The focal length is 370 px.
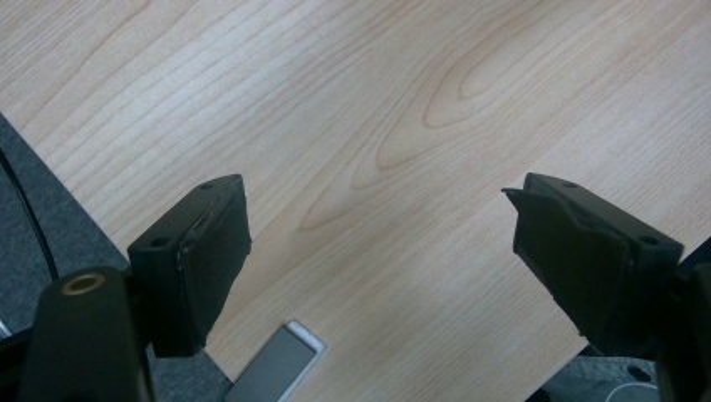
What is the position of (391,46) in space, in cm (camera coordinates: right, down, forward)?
(1.7, -7.6, 17.7)

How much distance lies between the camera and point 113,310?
0.062 meters

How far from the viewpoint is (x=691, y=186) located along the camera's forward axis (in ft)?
0.596

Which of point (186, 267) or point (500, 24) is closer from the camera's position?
point (186, 267)

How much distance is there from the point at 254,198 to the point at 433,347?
113 mm

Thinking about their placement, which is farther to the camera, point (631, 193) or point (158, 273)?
point (631, 193)

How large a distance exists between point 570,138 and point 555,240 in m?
0.119

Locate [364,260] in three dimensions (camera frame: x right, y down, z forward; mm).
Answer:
(4, 29, 177)

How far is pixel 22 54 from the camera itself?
6.72 inches

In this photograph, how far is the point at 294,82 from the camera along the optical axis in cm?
17.5

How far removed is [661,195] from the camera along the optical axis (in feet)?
0.595

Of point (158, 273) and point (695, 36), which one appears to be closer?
point (158, 273)

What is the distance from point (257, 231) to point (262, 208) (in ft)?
0.038

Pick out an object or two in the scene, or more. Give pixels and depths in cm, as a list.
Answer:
- small grey metal plate [277,369]: 17.3 cm

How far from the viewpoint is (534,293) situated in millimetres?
180

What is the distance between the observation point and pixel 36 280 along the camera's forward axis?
2.790 feet

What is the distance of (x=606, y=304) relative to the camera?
0.071 metres

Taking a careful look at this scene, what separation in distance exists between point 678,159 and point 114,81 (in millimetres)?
280
